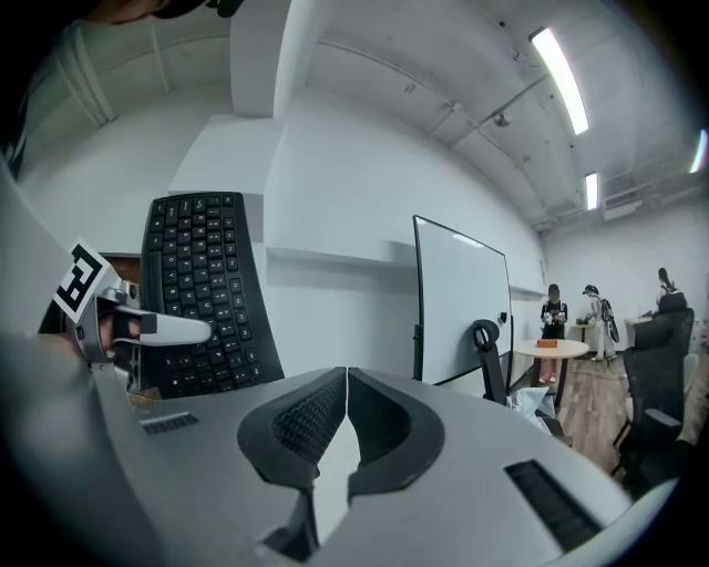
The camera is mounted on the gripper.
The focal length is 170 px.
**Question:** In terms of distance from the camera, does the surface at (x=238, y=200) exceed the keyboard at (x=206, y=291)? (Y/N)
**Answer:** Y

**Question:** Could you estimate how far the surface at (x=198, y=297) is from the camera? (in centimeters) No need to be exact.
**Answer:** It's roughly 15 cm from the lens.

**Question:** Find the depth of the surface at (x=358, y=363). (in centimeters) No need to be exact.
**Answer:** The surface at (x=358, y=363) sits about 90 cm away.

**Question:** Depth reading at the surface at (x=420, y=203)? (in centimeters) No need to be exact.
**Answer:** It's 109 cm away.

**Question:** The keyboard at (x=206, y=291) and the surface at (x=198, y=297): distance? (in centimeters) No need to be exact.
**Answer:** roughly 1 cm

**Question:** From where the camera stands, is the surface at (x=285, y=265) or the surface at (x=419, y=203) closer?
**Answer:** The nearer one is the surface at (x=285, y=265).

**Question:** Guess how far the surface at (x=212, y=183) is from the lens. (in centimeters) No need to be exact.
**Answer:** Looks like 45 cm.

